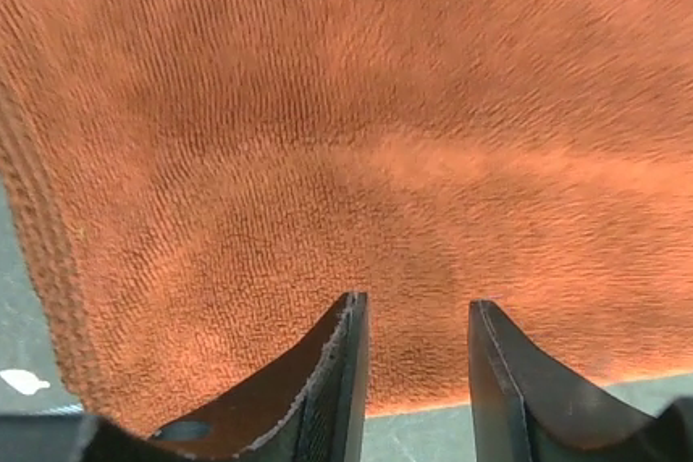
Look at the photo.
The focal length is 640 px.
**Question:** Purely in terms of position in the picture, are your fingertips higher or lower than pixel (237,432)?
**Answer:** higher

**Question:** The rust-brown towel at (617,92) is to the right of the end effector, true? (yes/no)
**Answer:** yes

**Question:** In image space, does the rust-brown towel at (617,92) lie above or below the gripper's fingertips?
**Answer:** above

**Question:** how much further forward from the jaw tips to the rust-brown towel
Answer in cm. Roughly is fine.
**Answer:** 4 centimeters

